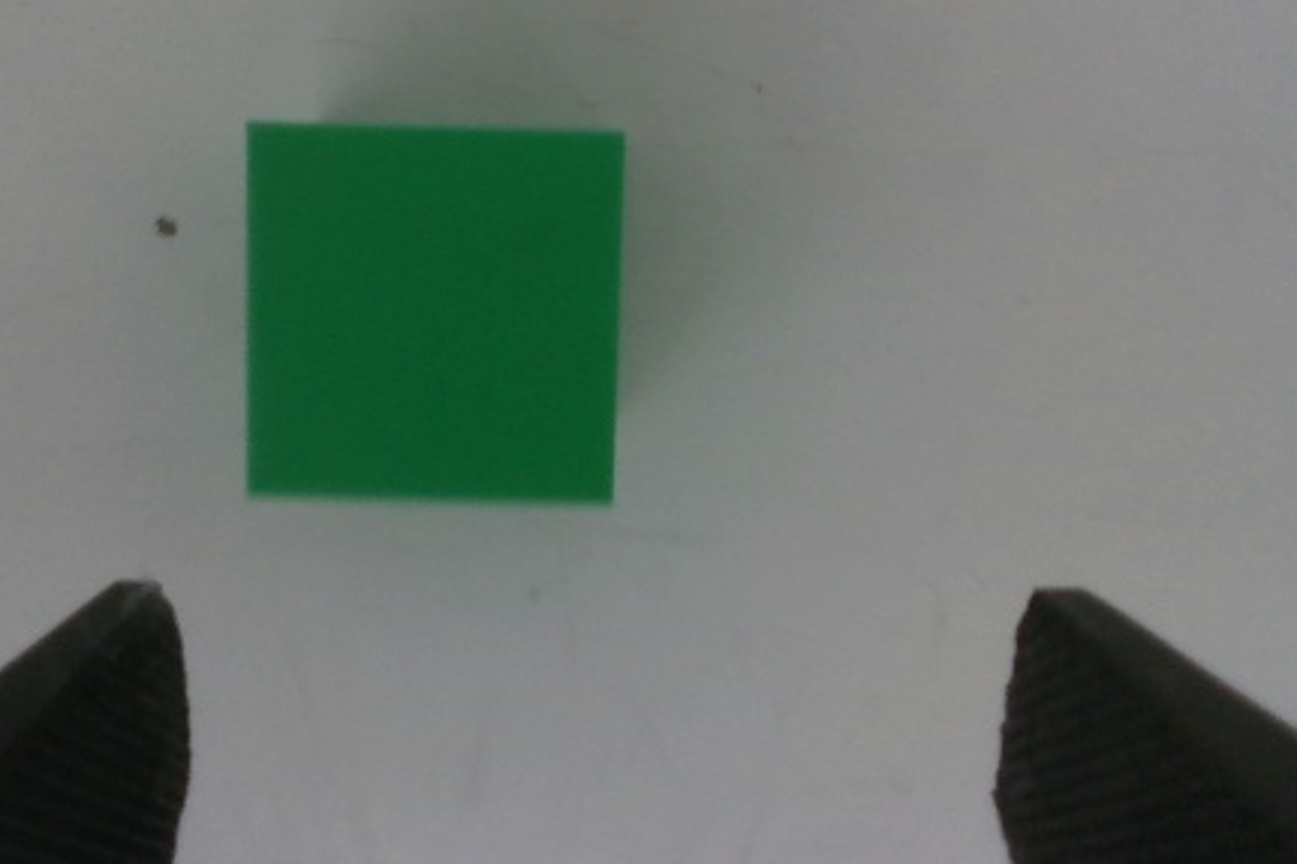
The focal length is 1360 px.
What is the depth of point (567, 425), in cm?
18.5
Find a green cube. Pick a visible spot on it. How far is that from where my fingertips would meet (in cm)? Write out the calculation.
Where the fingertips would meet: pixel (600, 685), depth ≈ 11.9 cm
Green cube: pixel (434, 311), depth ≈ 18.2 cm
Ahead = object depth - fingertip depth = 18.2 - 11.9 = 6.3 cm
Right of the fingertips ≈ -1.9 cm
Down from the fingertips ≈ -3.3 cm
Total distance = √(ahead² + right² + down²) = √(6.3² + (-1.9)² + (-3.3)²) = 7.4 cm
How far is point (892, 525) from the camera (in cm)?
23.8
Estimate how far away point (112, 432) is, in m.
0.239
